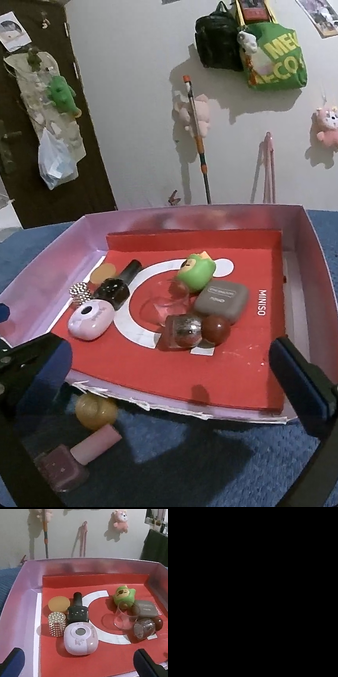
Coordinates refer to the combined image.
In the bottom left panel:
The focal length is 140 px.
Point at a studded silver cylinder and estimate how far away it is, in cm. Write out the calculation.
Location: (57, 624)
Edges: (56, 611), (56, 637)
Apparent size = 637 - 611 = 26 px
Actual size ≈ 3.7 cm
Depth = focal length * actual size / apparent size = 140 * 3.7 / 26 = 19.9 cm
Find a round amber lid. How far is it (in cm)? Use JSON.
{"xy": [59, 603], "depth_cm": 23.7}
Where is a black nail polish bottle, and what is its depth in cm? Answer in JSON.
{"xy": [78, 611], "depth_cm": 22.1}
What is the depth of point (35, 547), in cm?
127.5
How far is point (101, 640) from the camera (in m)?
0.204
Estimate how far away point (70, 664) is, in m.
0.173
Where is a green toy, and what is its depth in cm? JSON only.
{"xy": [124, 596], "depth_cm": 24.0}
